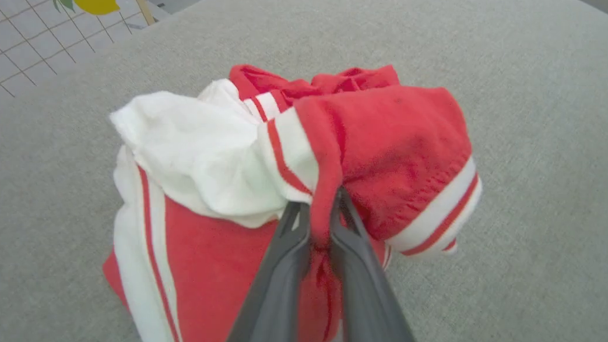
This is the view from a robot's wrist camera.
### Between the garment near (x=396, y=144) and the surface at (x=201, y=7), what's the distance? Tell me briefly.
roughly 330 millimeters

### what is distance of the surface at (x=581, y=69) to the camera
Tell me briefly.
About 276 millimeters.

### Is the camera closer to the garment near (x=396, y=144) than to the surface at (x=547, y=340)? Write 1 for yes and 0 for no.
1

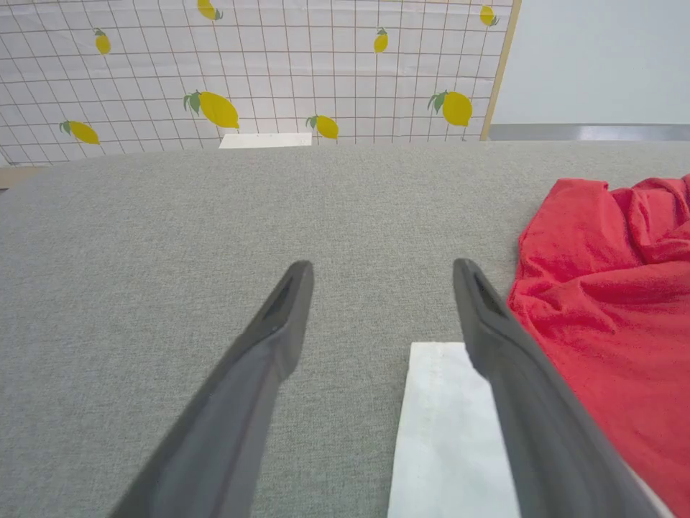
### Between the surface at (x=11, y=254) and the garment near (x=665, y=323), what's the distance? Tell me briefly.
roughly 486 millimeters

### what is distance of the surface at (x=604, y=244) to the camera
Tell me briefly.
About 226 millimeters.

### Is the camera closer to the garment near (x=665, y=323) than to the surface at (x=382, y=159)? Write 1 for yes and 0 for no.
1

